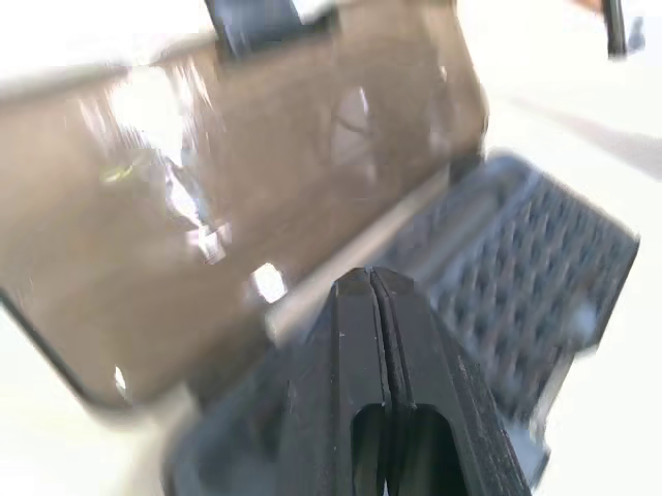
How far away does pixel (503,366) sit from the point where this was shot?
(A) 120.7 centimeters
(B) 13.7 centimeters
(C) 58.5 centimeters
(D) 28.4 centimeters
B
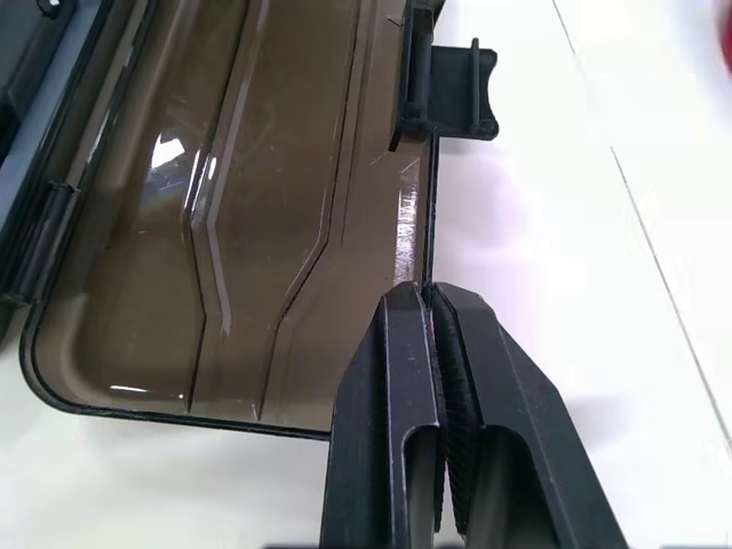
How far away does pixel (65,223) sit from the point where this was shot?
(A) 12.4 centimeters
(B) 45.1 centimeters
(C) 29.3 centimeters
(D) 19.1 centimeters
A
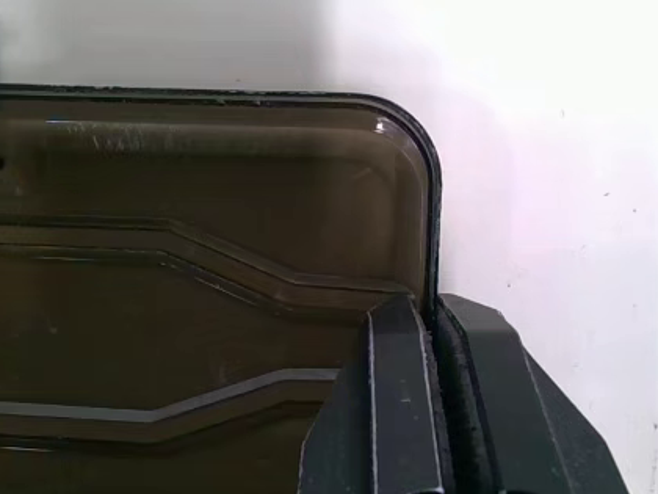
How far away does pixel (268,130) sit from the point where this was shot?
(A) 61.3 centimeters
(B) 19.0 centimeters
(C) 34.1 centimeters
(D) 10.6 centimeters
D
